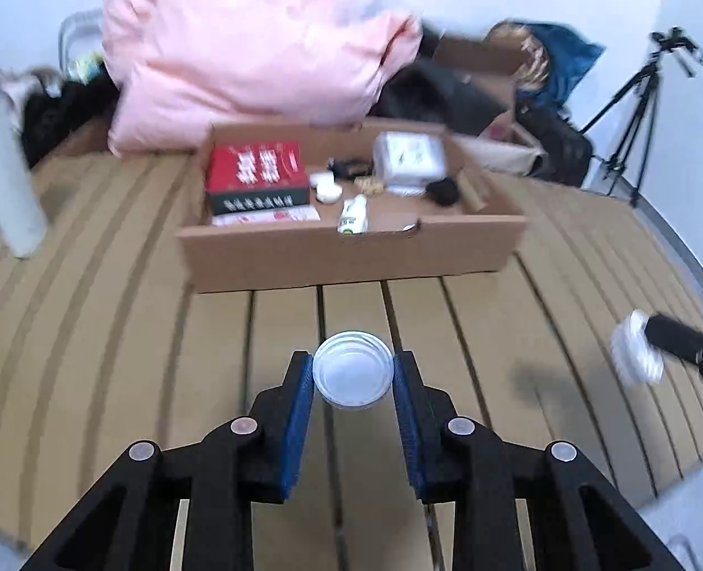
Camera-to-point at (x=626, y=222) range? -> 51.2 cm
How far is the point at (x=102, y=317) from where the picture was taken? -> 24.5 cm
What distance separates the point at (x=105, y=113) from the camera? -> 51.5 cm
